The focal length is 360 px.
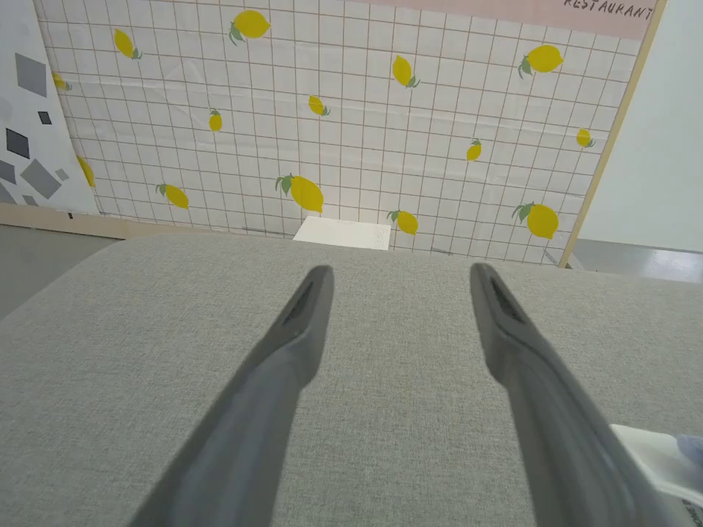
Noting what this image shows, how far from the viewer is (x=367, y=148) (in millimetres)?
820

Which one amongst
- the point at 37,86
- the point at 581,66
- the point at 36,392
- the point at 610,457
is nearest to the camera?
the point at 610,457

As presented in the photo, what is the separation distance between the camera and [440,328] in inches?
11.37

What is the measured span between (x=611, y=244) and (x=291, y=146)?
100.6 centimetres

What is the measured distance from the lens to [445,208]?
2.864 feet

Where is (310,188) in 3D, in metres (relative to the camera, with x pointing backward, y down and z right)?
(-0.900, -0.190, -0.101)

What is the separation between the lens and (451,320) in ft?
0.975

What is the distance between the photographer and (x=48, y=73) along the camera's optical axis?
820 millimetres

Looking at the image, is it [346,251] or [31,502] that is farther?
[346,251]

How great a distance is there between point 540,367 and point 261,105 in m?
0.856

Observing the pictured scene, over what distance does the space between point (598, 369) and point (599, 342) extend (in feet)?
0.118

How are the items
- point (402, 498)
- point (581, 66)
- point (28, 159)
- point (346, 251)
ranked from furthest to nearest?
point (28, 159) → point (581, 66) → point (346, 251) → point (402, 498)

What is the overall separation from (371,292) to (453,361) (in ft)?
0.340

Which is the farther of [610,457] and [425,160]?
[425,160]

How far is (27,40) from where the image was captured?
78.3 cm

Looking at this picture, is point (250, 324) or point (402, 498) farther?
point (250, 324)

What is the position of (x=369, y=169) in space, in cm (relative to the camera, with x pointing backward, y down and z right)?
(-84.8, -22.8, 4.3)

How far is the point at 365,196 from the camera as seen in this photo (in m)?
0.889

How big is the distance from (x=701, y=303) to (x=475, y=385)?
30.7cm

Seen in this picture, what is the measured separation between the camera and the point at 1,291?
35.49 inches

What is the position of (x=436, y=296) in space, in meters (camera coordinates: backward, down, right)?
(-0.328, 0.030, 0.079)

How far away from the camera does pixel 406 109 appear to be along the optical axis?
0.759 metres

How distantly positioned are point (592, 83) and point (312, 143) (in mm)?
618
